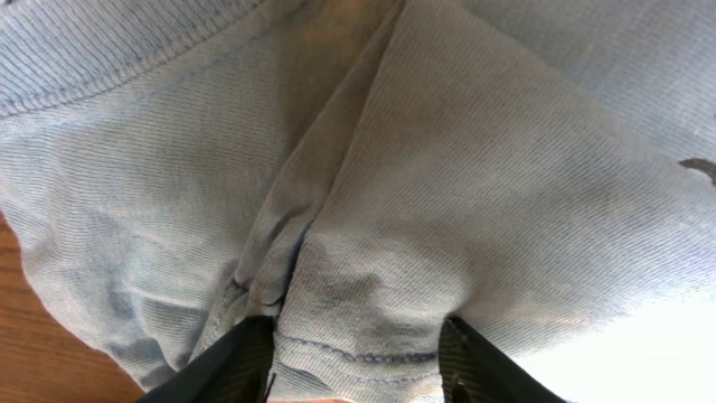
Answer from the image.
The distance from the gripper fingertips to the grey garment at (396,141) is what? roughly 0.052m
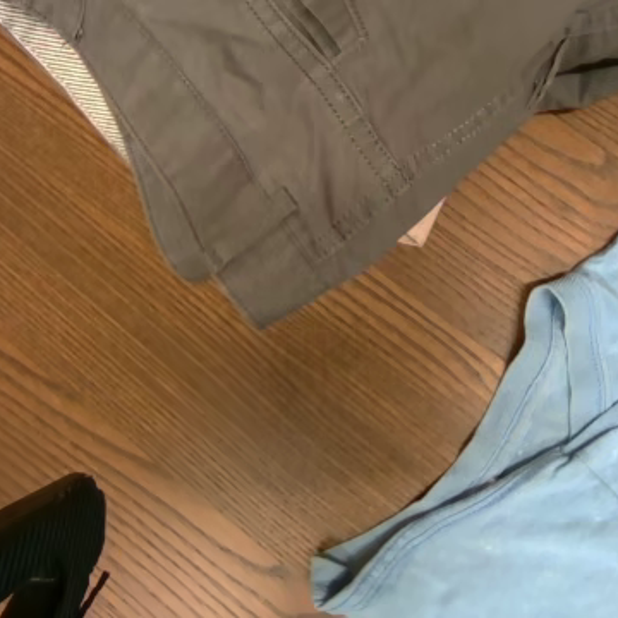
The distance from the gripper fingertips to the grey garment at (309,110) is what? roughly 0.188m
